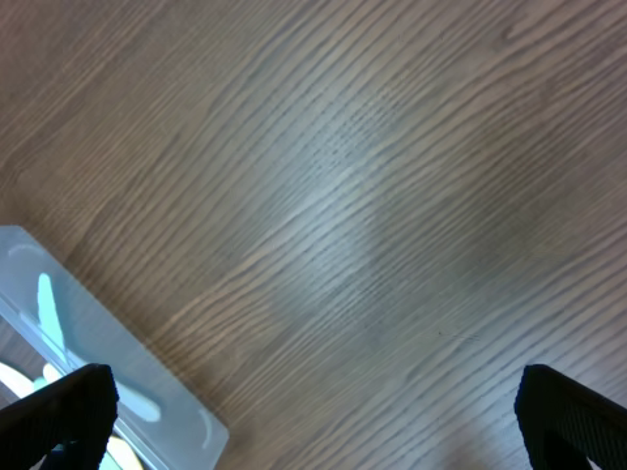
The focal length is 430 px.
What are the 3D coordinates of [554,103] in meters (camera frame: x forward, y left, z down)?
(0.310, -0.177, -0.096)

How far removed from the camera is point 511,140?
31.9cm

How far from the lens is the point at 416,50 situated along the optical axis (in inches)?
12.73

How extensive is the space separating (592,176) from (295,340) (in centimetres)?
26.6

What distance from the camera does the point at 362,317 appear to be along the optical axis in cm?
35.8

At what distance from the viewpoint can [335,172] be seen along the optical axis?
1.139 feet

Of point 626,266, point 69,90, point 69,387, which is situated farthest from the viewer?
point 69,90

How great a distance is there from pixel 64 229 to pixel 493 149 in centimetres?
38.9

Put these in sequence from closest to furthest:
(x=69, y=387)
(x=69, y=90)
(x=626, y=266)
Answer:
(x=69, y=387) → (x=626, y=266) → (x=69, y=90)

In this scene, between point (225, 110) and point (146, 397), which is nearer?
point (225, 110)

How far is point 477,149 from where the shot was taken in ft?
1.06

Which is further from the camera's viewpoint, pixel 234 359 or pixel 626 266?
pixel 234 359

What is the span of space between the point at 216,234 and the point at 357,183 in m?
0.13

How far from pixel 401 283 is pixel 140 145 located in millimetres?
259

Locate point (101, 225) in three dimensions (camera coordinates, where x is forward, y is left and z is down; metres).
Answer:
(0.394, 0.199, -0.009)

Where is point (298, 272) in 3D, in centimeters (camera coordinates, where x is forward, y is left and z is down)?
(36.3, 1.3, 3.2)

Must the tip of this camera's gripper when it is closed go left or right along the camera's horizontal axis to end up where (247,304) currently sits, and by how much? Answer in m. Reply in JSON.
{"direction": "left", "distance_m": 0.058}

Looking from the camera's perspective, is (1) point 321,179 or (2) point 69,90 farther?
(2) point 69,90

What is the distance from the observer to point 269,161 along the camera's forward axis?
35.6 centimetres

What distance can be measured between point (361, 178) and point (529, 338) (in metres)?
0.18

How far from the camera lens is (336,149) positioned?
344 mm

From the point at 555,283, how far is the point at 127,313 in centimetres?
37.3

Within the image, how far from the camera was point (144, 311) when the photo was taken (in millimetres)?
397

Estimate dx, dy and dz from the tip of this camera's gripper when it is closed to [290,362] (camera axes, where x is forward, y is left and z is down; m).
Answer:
(0.280, 0.019, 0.078)

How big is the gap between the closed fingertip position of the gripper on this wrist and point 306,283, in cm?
26.9

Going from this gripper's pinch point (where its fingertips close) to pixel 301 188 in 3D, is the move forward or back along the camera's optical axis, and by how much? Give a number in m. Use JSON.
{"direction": "forward", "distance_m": 0.259}

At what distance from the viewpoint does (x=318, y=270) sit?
0.36m
